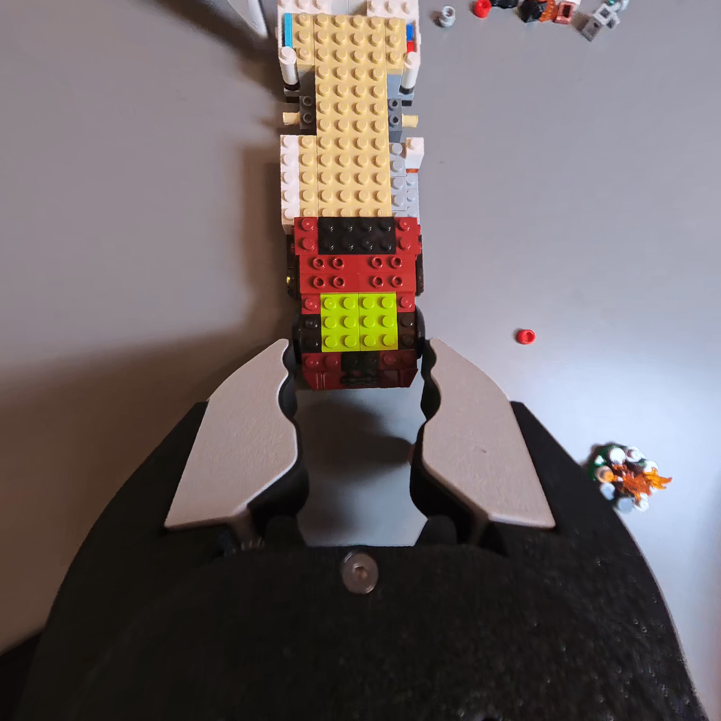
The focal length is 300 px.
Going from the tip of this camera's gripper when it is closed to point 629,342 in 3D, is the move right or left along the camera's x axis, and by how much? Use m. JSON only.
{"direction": "right", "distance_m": 0.142}

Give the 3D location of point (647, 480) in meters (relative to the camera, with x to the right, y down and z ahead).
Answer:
(0.136, 0.057, 0.144)

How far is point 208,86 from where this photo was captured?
151mm

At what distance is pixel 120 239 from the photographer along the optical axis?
0.476 ft

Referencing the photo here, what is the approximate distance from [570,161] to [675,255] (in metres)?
0.076

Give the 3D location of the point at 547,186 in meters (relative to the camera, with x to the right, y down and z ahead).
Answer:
(0.099, -0.092, 0.160)

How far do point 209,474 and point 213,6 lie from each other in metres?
0.224

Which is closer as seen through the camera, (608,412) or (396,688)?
(396,688)

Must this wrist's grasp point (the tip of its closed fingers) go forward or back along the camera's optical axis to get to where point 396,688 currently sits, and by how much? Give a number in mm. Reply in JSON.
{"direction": "back", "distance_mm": 106}

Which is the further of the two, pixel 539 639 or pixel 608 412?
pixel 608 412

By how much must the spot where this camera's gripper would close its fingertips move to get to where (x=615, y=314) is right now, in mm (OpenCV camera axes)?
(135, -16, 16)

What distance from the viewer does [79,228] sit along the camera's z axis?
5.67 inches

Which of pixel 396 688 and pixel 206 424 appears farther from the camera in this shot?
pixel 206 424

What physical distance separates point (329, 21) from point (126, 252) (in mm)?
141

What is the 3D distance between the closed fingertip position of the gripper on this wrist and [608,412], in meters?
0.134

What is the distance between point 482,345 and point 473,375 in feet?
0.194

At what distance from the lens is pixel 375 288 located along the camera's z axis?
0.128m

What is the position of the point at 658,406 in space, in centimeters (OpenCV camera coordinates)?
(15.7, 2.4, 15.9)

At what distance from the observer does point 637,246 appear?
16.2 cm

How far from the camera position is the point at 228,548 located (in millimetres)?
61

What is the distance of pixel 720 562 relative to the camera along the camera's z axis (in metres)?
0.157

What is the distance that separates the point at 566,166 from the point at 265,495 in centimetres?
21.0

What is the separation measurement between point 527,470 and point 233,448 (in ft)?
0.233

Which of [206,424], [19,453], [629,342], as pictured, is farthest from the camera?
[629,342]

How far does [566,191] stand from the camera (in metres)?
0.161

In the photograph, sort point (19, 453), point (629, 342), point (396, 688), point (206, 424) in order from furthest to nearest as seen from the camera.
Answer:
point (629, 342), point (19, 453), point (206, 424), point (396, 688)

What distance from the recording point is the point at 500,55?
0.531 feet
